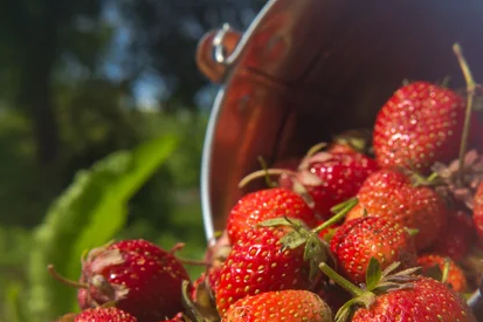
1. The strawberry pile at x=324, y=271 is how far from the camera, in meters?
~0.247 m
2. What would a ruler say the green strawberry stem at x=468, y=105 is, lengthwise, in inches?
~1.5 in
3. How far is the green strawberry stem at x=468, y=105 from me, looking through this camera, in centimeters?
~28.8 cm
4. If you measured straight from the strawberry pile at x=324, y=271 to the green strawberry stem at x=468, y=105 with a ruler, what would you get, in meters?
~0.072 m
